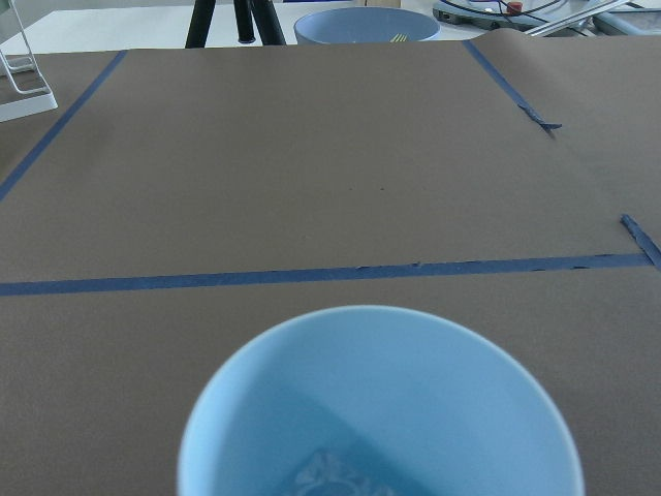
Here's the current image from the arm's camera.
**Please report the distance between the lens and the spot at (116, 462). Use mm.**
183 mm

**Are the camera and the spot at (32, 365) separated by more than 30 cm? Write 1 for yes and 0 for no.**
0

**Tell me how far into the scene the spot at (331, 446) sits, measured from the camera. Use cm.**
16.7 cm

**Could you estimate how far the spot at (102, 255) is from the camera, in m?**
0.277 m

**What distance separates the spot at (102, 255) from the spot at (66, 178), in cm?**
10.5 cm

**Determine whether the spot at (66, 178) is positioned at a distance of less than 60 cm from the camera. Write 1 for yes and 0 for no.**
1

